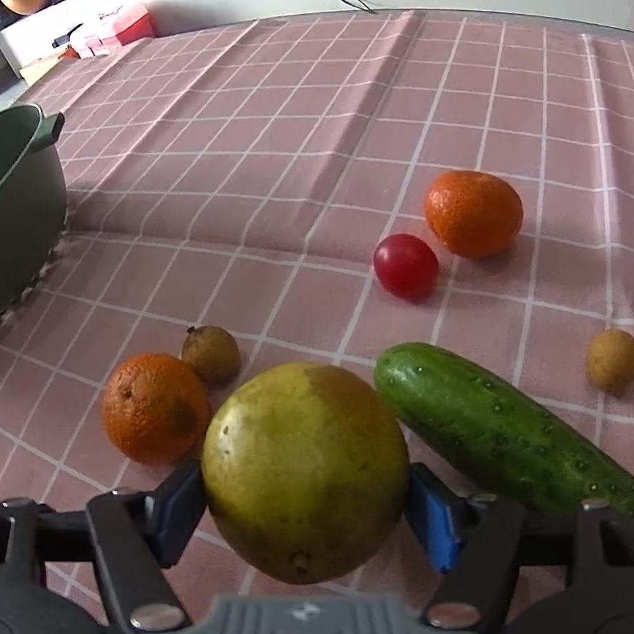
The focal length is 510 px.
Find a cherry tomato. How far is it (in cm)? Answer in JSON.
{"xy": [406, 267], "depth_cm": 22.1}
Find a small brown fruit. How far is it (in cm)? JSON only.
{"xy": [212, 355], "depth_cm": 21.7}
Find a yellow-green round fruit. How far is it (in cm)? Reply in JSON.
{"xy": [306, 471], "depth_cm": 10.9}
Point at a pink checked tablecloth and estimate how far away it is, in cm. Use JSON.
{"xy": [618, 121], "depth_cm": 27.2}
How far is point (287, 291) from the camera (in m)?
0.252
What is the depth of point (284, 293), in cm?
25.2
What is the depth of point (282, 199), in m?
0.288
